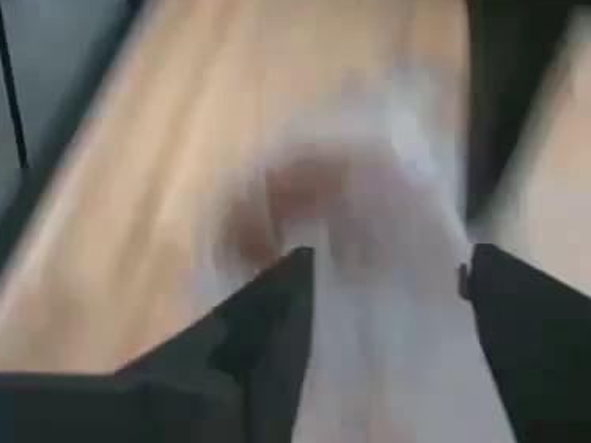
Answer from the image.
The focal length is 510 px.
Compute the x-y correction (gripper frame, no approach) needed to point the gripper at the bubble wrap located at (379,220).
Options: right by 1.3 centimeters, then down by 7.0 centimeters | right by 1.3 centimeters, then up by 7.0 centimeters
right by 1.3 centimeters, then down by 7.0 centimeters
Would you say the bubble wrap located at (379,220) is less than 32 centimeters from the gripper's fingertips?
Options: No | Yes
Yes
